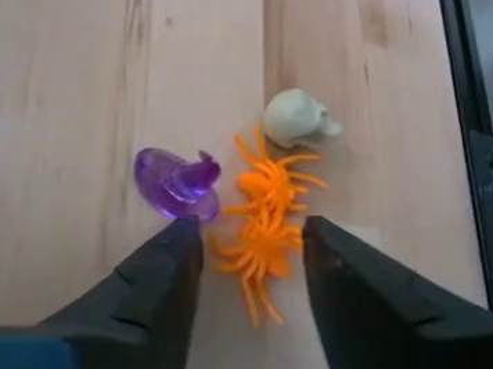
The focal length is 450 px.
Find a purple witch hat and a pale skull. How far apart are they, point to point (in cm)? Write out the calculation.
Purple witch hat: at (179, 180), depth ≈ 10.7 cm
Pale skull: at (297, 116), depth ≈ 12.1 cm
Difference across the image ≈ 3.5 cm
Depth difference = 12.1 − 10.7 = 1.4 cm
Straight-line distance = √(difference across the image² + depth difference²) = √(3.5² + 1.4²) = 3.8 cm
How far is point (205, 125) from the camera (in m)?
0.121
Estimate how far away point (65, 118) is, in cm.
10.4
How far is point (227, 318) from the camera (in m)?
0.110
